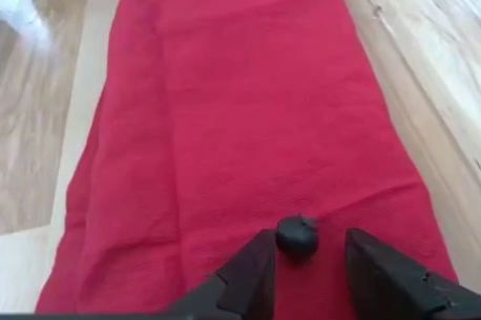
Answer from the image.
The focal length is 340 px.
> How far away is the red cloth at 243,137 from the hand's fingertips?
Distance is 5.0 cm.
